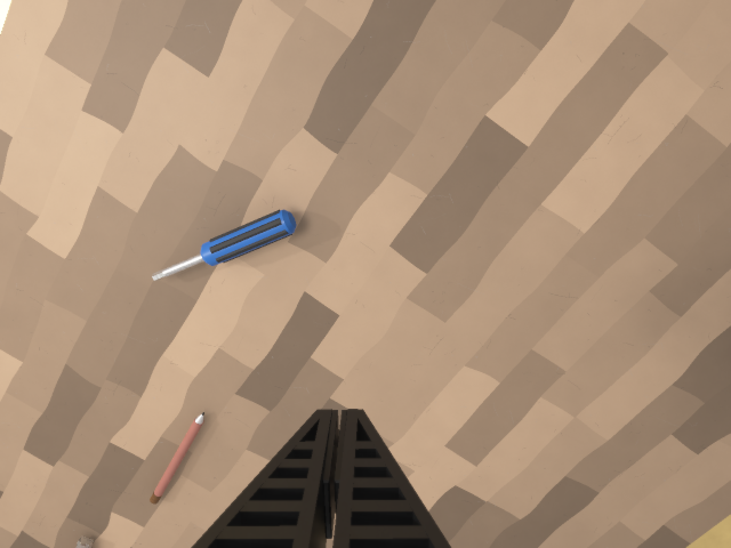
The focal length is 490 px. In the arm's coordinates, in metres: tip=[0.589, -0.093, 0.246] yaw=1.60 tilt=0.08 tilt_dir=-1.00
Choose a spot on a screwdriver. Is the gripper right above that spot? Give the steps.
Screwdriver: pixel (238, 242)
Spot straight below the gripper: (384, 221)
Gap right in the image ≈ -0.100 m
Gap up in the image ≈ -0.010 m
Image right, in the arm's axes = (cos(yaw), sin(yaw)) = (cos(1.60), sin(1.60)) = (-0.029, 1.000)
Image up, in the arm's axes = (-sin(yaw), cos(yaw)) = (-1.000, -0.029)
Move = gap right × image right + gap up × image up = -0.100 × (-0.029, 1.000) + (-0.010) × (-1.000, -0.029) = (0.013, -0.100) m
New position = tip + move = (0.589, -0.093) + (0.013, -0.100) = (0.602, -0.193) m
Length of the move = √(0.013² + (-0.100)²) = 0.101 m
Lined up (within 0.02 m)? 0.101 ≥ 0.02, so no
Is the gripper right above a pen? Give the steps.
Pen: pixel (177, 458)
Spot straight below the gripper: (384, 221)
Gap right in the image ≈ -0.180 m
Gap up in the image ≈ -0.209 m
Image right, in the arm's axes = (cos(yaw), sin(yaw)) = (cos(1.60), sin(1.60)) = (-0.029, 1.000)
Image up, in the arm's axes = (-sin(yaw), cos(yaw)) = (-1.000, -0.029)
Move = gap right × image right + gap up × image up = -0.180 × (-0.029, 1.000) + (-0.209) × (-1.000, -0.029) = (0.214, -0.174) m
New position = tip + move = (0.589, -0.093) + (0.214, -0.174) = (0.803, -0.267) m
Length of the move = √(0.214² + (-0.174)²) = 0.276 m
Lined up (within 0.02 m)? 0.276 ≥ 0.02, so no
